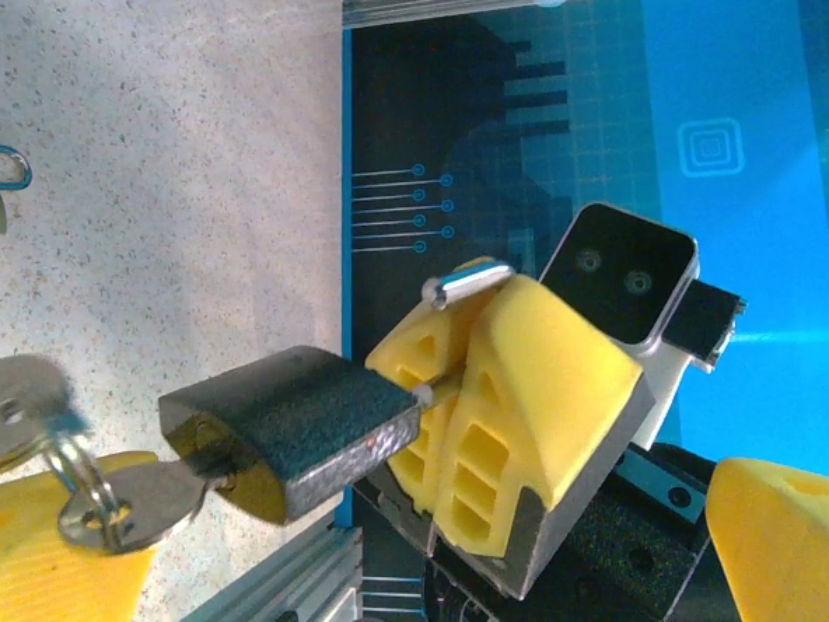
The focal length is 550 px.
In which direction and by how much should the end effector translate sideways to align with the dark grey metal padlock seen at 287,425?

Left 2.0 cm

